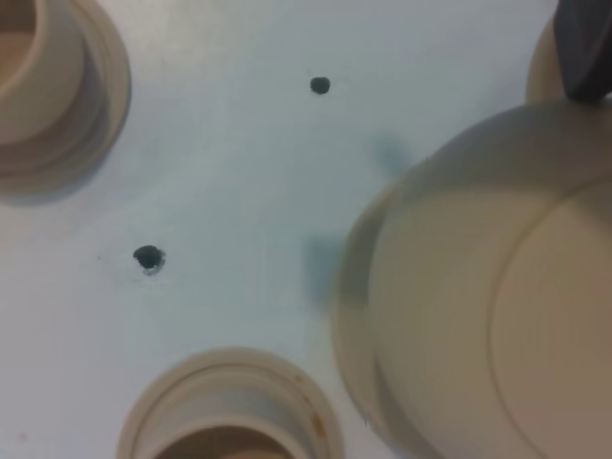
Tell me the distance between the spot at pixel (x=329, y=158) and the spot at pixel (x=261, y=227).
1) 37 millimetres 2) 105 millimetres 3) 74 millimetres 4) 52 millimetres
1
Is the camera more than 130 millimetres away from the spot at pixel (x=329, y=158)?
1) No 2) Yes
2
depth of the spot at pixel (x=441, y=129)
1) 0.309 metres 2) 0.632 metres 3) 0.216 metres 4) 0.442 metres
3
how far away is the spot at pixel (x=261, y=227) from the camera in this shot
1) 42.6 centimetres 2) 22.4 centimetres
2
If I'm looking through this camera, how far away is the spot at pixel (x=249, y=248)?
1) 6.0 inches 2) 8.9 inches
2
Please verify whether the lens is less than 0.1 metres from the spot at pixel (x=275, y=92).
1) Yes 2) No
2
